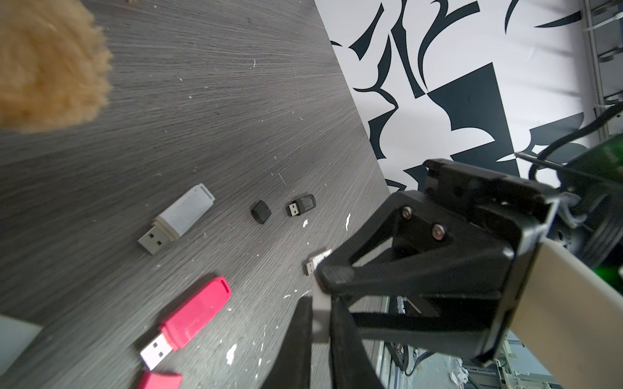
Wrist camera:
Query: If this photo were mirrored by mistake, on which side of the small black usb drive at (303, 204) would the pink usb drive at (189, 319) appear, left or right?
a: right
b: left
Result: a
Query: For someone standing opposite the camera and facing it, is the small black usb drive at (303, 204) to their left or right of the pink usb drive at (189, 319)?
a: left
b: right
Result: a
Query: Looking from the bottom of the picture upward, is the small black usb drive at (303, 204) seen later than the pink usb drive at (189, 319)?
a: yes
b: no
Result: a
